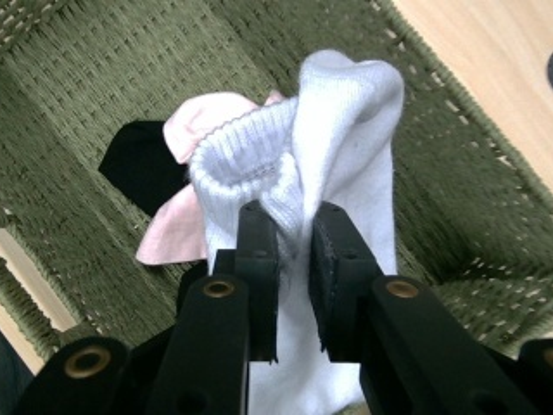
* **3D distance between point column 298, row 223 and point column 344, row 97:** 1.3 inches
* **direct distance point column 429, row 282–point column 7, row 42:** 15.6 inches
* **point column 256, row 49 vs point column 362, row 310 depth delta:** 9.1 inches
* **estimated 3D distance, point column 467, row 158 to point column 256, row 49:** 7.2 inches
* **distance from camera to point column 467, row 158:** 9.0 inches
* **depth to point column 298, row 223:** 3.9 inches
